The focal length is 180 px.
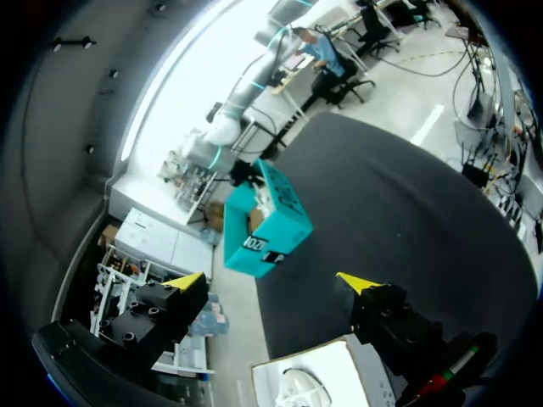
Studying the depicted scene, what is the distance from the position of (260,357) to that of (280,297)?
55.81 inches

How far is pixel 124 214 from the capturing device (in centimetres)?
278.2

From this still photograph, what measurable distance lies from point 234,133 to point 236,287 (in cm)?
210.2

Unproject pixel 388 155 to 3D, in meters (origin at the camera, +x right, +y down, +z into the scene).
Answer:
(0.332, -0.150, 0.418)

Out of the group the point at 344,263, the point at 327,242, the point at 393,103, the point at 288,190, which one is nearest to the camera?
the point at 344,263

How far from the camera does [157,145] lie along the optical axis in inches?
110.87

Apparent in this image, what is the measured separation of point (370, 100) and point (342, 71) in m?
0.49

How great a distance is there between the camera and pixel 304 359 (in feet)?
0.84

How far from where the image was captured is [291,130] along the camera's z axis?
303.9cm

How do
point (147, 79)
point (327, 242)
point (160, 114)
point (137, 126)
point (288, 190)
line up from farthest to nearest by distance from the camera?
point (160, 114) > point (137, 126) > point (147, 79) > point (288, 190) > point (327, 242)

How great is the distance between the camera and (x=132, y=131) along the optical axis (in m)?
2.14

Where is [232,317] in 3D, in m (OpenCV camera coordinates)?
(-0.509, 1.400, 1.948)

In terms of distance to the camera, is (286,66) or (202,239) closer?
(286,66)

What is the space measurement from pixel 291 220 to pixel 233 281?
83.97 inches

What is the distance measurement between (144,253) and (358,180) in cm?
300.0

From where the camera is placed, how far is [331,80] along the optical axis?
172.2 cm

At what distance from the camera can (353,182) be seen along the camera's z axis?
19.39 inches

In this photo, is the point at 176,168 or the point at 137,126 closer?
the point at 137,126

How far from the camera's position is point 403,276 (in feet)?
0.88

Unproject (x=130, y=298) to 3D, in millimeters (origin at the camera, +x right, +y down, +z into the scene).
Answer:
(-2218, 1409, 1879)

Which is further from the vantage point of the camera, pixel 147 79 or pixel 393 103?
pixel 147 79

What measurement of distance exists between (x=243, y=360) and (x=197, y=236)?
2.52 m

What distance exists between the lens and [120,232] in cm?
212.1
